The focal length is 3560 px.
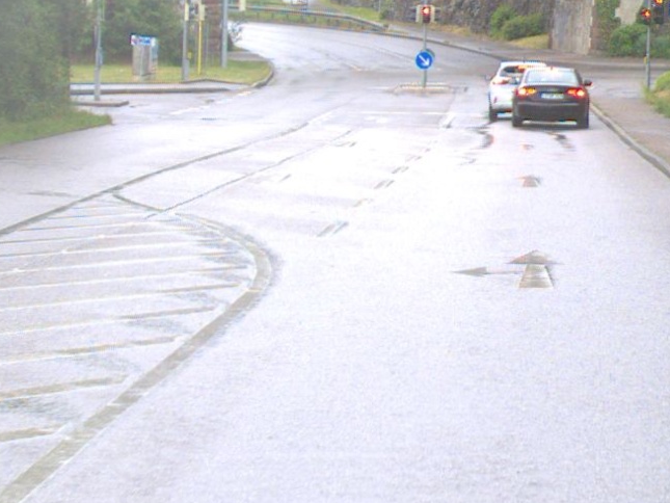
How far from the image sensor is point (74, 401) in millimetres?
16254

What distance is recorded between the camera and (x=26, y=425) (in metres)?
14.9

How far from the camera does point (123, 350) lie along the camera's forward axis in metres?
18.8

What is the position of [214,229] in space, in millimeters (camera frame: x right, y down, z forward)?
(-1080, -203, 32071)

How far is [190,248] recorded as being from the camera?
28600 mm

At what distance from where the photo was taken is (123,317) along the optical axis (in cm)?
2119

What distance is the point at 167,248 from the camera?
28.6m

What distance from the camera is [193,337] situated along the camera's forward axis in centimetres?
1953

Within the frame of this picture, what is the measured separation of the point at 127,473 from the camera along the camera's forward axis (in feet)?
44.3

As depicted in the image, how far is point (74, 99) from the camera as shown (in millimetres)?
75579

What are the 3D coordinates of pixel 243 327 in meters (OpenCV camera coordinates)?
(-0.52, 0.43, 20.43)

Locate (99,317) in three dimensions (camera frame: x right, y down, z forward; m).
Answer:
(-1.39, 0.39, 21.18)
